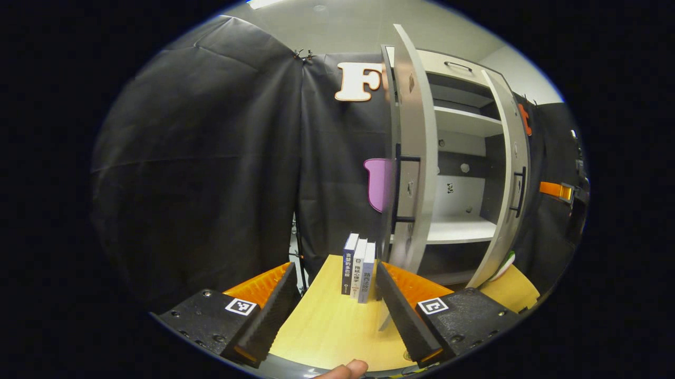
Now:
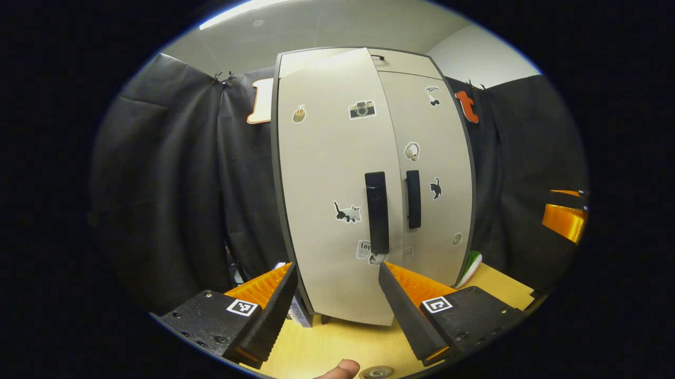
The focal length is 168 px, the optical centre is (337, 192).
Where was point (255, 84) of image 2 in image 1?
[340, 65]
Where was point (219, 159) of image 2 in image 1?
[302, 129]
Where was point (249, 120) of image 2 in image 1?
[337, 96]
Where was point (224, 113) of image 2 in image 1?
[307, 87]
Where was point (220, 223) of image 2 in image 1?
[294, 190]
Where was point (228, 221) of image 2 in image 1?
[301, 189]
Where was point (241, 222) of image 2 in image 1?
[315, 191]
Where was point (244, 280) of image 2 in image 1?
[299, 249]
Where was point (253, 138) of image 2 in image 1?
[338, 114]
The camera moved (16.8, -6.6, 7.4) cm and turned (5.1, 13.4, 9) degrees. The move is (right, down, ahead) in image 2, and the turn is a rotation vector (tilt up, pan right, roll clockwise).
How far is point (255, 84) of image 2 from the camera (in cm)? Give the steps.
In image 1: (340, 65)
Lens distortion: too large to triangulate
Estimated depth ≈ 63.7 cm
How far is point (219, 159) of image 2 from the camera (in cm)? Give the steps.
In image 1: (302, 129)
Lens distortion: too large to triangulate
Estimated depth ≈ 64.8 cm
